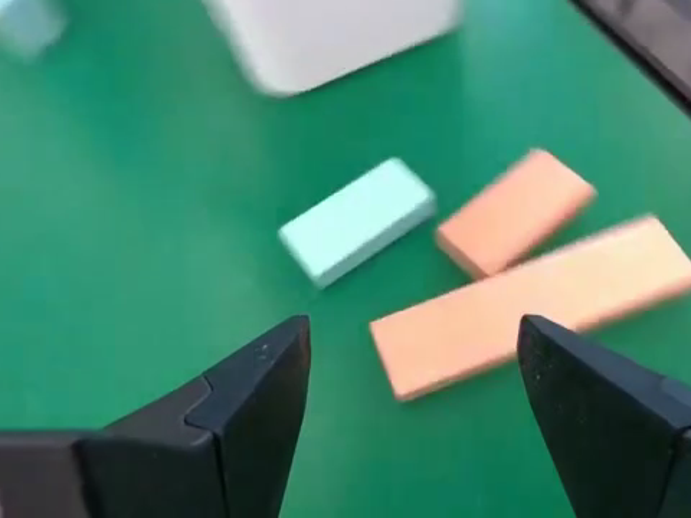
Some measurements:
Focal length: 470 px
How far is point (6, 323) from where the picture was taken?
roughly 8.3 inches
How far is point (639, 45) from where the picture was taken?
roughly 9.1 inches
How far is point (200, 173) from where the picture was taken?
roughly 9.3 inches
